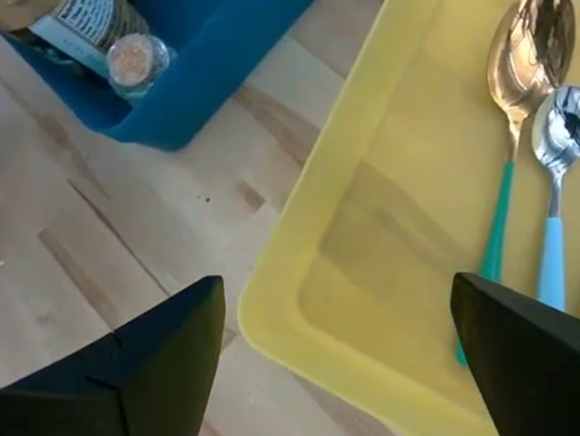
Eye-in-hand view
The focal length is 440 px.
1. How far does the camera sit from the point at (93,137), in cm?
Estimated at 31.7 cm.
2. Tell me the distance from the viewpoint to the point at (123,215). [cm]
The camera is 29.9 cm from the point at (123,215).
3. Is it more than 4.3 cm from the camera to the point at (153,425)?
yes
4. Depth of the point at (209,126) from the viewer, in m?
I'd say 0.293 m.
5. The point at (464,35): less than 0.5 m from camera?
yes
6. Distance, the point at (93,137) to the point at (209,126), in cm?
Close to 9.0 cm.
